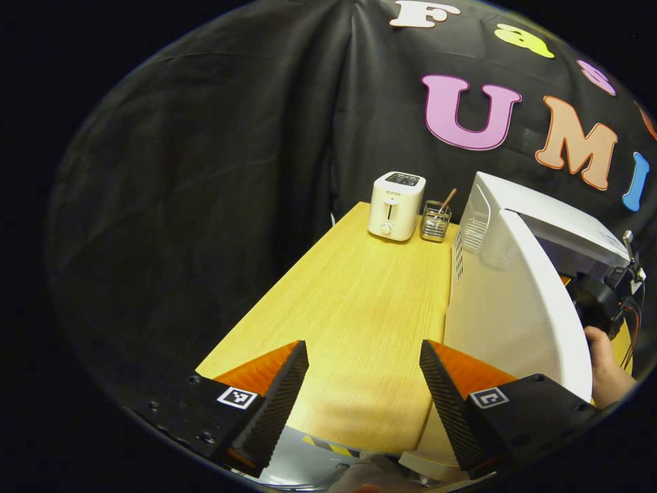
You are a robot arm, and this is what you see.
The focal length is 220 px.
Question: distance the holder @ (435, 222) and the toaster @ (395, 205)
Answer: approx. 156 mm

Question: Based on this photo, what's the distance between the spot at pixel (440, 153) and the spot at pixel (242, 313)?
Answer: approx. 834 mm

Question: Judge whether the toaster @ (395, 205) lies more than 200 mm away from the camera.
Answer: yep

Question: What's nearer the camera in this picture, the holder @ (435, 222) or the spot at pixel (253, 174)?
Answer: the spot at pixel (253, 174)

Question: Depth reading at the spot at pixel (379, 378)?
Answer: approx. 253 mm

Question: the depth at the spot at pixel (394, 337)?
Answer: approx. 314 mm

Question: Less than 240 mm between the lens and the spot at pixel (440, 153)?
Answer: nope

